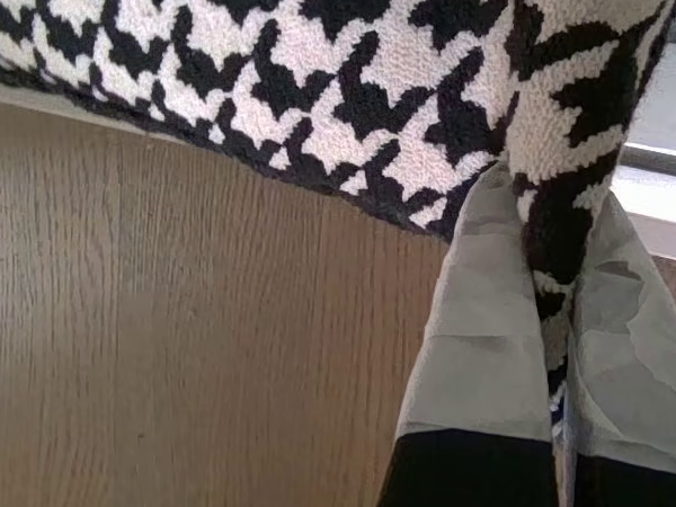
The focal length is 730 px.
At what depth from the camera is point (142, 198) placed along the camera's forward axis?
423mm

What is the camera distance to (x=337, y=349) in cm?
38.1

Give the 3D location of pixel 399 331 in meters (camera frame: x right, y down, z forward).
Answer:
(0.031, 0.038, 0.360)

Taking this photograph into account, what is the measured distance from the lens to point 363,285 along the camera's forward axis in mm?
365

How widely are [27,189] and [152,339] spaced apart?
0.388ft

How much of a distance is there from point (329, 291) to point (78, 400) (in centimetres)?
20.3

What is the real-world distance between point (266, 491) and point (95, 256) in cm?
16.8

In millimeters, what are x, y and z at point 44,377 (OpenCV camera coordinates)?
(-180, 77, 497)

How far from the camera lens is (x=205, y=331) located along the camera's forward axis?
0.42 m

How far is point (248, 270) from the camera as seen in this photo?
398 millimetres

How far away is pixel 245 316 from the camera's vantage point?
406 mm

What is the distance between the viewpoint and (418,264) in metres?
0.35

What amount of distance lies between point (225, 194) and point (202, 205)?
0.056ft

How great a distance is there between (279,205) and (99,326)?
154mm

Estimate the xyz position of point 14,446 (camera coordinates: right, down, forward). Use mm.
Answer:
(-209, 127, 527)

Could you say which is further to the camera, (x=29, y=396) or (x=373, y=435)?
(x=29, y=396)

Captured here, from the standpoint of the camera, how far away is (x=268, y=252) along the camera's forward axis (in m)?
0.39

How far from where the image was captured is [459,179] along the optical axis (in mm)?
135

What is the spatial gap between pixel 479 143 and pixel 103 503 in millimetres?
444
